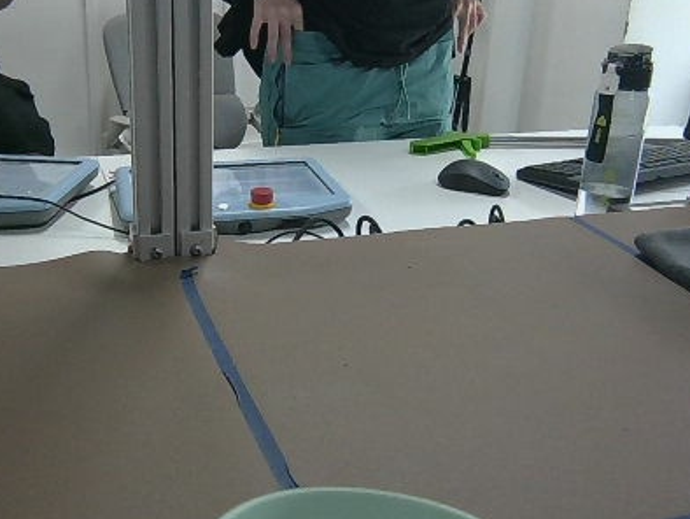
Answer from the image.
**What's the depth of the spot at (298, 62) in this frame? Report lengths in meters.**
about 1.431 m

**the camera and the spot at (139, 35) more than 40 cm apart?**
yes

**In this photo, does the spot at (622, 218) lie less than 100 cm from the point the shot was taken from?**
yes

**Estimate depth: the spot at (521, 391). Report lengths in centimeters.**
about 51.5 cm

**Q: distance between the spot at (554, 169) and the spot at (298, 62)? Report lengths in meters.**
about 0.477 m

